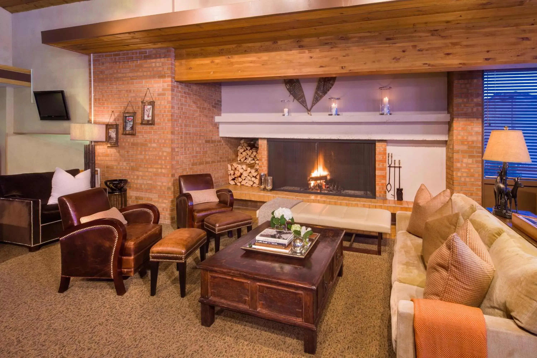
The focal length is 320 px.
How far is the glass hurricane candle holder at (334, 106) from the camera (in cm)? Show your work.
Edge pixels: (334, 97), (334, 115)
True size ≈ 29.2 cm
Size in pixels = 115 - 97 = 18 px
Distance from the camera = focal length × true size / size in pixels = 320 × 29.2 / 18 = 519.1 cm
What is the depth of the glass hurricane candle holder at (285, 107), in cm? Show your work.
Edge pixels: (285, 99), (285, 116)
True size ≈ 28.0 cm
Size in pixels = 116 - 99 = 17 px
Distance from the camera = focal length × true size / size in pixels = 320 × 28.0 / 17 = 527.1 cm
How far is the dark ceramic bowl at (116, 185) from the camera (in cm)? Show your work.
Edge pixels: (104, 183), (127, 181)
True size ≈ 36.1 cm
Size in pixels = √((127 - 104)² + (183 - 181)²) = 23 px
Distance from the camera = focal length × true size / size in pixels = 320 × 36.1 / 23 = 502.3 cm
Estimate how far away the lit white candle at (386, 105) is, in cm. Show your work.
Edge pixels: (386, 97), (386, 114)
True size ≈ 26.8 cm
Size in pixels = 114 - 97 = 17 px
Distance from the camera = focal length × true size / size in pixels = 320 × 26.8 / 17 = 504.5 cm
